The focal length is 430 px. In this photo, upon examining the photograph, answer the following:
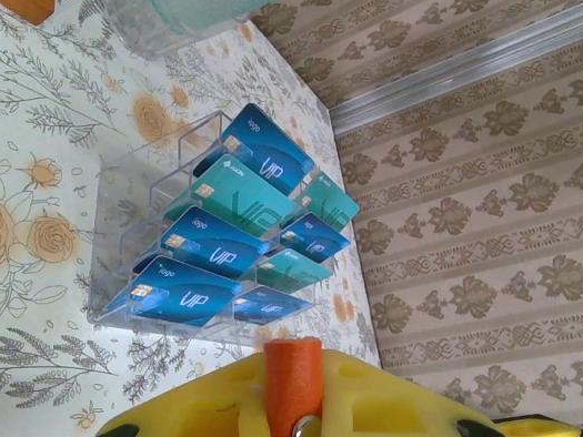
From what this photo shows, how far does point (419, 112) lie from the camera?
819 millimetres

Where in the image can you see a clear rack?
(112,283)

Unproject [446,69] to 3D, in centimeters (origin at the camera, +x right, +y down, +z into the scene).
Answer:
(28.3, -27.2, 78.3)

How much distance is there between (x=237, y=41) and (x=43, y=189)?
1.230 ft

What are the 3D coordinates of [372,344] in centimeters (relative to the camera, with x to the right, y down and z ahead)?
(12.7, 19.7, 67.8)

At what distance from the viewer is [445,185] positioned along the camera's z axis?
760 millimetres

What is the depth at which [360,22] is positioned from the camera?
2.196 ft

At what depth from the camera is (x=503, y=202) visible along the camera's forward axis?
0.708 m

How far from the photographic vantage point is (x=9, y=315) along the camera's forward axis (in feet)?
0.673

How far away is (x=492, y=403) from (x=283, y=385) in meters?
0.692

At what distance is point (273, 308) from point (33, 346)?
0.629 feet

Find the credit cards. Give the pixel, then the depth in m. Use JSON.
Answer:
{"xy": [229, 243], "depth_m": 0.281}

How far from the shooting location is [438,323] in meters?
0.705

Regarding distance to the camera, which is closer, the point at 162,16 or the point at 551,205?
the point at 162,16

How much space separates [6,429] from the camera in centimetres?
19.0

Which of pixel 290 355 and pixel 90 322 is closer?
pixel 290 355

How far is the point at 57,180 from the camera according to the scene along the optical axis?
0.250 m

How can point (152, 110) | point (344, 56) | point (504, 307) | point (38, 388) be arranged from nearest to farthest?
point (38, 388)
point (152, 110)
point (504, 307)
point (344, 56)

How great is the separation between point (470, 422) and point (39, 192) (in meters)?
0.246
